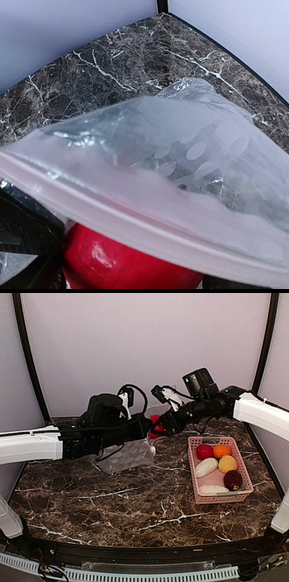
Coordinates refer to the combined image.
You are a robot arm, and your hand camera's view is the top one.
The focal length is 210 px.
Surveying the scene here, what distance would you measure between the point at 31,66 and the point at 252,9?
2.214 ft

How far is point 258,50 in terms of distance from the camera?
42.9cm

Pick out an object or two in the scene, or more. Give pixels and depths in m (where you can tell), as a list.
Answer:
- zipper (128, 217)
- red ball (123, 265): 0.061 m

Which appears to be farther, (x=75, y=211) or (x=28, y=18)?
(x=28, y=18)

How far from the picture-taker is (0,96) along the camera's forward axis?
0.536 m

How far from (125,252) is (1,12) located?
0.651 meters

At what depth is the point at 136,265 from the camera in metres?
0.061

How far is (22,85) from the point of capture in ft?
1.772

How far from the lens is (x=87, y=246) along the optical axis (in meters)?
0.065

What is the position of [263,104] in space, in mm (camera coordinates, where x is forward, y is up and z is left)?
(410, 89, -270)

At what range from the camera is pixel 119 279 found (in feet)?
0.198

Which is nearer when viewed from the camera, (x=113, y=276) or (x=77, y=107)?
(x=113, y=276)

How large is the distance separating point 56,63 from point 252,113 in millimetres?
558

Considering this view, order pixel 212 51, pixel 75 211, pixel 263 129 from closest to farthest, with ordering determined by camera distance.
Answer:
pixel 75 211
pixel 263 129
pixel 212 51

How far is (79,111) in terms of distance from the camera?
457 mm

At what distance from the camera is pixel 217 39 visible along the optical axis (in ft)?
1.777

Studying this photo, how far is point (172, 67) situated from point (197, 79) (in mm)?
75

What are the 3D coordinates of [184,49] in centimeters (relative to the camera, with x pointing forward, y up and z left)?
(51.7, 25.8, -11.1)
